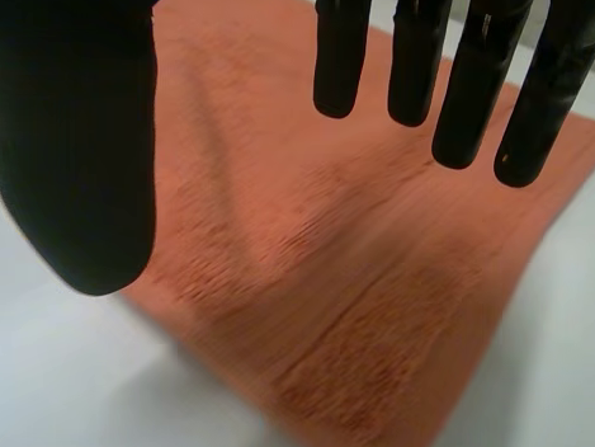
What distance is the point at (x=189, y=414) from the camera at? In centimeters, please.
Approximately 14.9cm
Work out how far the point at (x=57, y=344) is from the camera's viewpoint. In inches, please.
Approximately 6.4in
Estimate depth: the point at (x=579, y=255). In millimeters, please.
Approximately 234mm
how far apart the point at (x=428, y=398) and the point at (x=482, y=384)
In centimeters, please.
Approximately 2.1cm
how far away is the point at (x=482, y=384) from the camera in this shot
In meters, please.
Approximately 0.165m
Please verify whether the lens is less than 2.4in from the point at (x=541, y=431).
No
